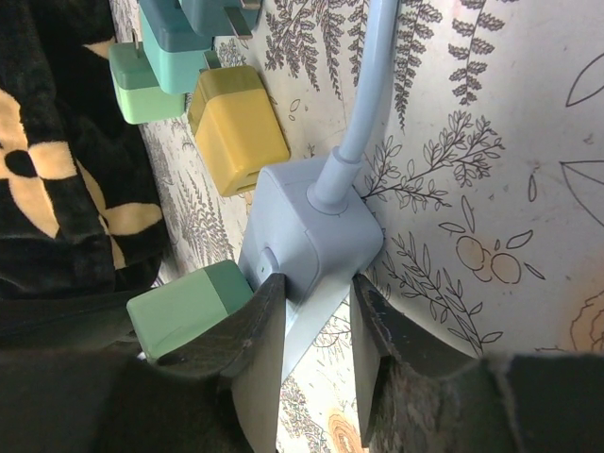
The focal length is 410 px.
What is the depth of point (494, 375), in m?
0.033
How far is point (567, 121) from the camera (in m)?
0.078
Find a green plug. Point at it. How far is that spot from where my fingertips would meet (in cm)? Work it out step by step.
Where the fingertips would meet: pixel (319, 281), depth ≈ 14.9 cm
Green plug: pixel (175, 311), depth ≈ 15.3 cm
Forward = object depth - fingertip depth = 15.3 - 14.9 = 0.4 cm
Right of the fingertips ≈ -5.5 cm
Down from the fingertips ≈ 1.2 cm
Total distance = √(forward² + right² + down²) = √(0.4² + (-5.5)² + 1.2²) = 5.6 cm
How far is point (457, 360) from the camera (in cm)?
7.2
